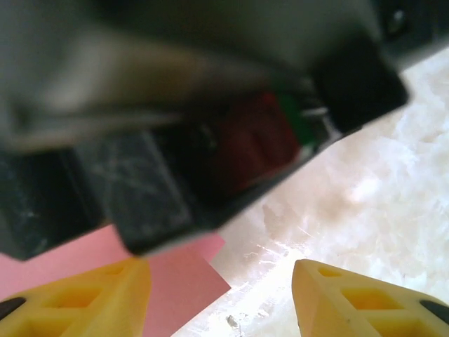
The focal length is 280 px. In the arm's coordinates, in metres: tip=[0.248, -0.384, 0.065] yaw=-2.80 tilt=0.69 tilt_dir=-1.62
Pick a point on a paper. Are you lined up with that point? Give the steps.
Paper: at (179, 281)
Where the gripper would land if it went straight down: (192, 253)
Error right in the image ≈ -0.006 m
Error up in the image ≈ -0.014 m
Image right, in the arm's axes = (cos(yaw), sin(yaw)) = (cos(-2.80), sin(-2.80)) = (-0.942, -0.335)
Image up, in the arm's axes = (-sin(yaw), cos(yaw)) = (0.335, -0.942)
Move = error right * image right + error up * image up = -0.006 * (-0.942, -0.335) + (-0.014) * (0.335, -0.942) = (0.001, 0.015) m
New position = tip + move = (0.248, -0.384) + (0.001, 0.015) = (0.249, -0.369) m
Distance to move = sqrt(0.001^2 + 0.015^2) = 0.015 m
Lined up (within 0.02 m)? 0.015 < 0.02, so yes
